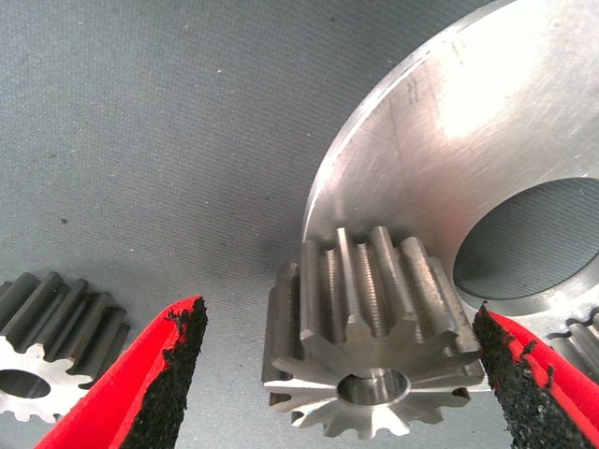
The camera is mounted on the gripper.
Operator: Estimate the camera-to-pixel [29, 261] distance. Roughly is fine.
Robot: Maybe 11 centimeters.
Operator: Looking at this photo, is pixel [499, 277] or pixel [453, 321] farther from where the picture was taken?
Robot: Pixel [499, 277] is farther.
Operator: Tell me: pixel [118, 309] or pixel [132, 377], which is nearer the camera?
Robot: pixel [132, 377]
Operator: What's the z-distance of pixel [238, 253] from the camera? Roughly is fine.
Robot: Estimated at 11 centimeters.
